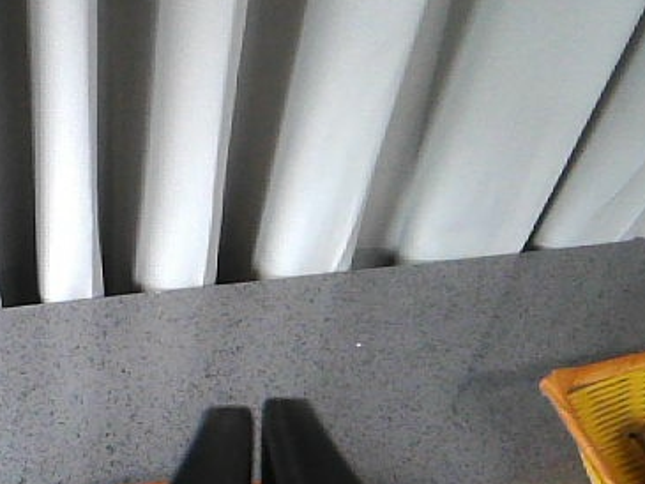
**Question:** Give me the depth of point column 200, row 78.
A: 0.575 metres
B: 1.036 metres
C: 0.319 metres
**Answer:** A

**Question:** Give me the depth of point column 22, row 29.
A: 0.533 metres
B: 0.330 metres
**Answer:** A

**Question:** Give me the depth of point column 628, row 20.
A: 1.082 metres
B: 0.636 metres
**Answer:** B

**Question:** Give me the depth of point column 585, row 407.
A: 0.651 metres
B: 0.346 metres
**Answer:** A

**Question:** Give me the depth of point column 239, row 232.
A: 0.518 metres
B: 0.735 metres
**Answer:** B

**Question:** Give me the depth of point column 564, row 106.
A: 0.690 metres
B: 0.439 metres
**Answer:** A

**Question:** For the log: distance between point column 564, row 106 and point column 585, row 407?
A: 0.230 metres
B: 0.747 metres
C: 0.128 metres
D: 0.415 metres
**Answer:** A

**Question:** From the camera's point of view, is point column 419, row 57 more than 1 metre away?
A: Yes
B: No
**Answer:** B

